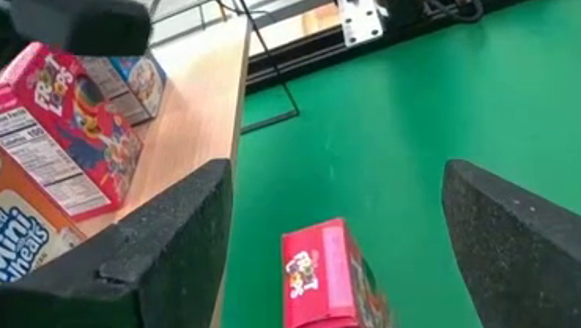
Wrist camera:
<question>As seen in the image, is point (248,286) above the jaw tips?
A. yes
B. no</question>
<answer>B. no</answer>
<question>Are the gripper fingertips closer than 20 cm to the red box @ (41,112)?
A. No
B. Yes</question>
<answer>A. No</answer>
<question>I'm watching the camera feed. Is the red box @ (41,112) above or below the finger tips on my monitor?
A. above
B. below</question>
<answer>A. above</answer>
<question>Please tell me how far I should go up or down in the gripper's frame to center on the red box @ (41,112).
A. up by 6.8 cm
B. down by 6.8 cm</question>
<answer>B. down by 6.8 cm</answer>
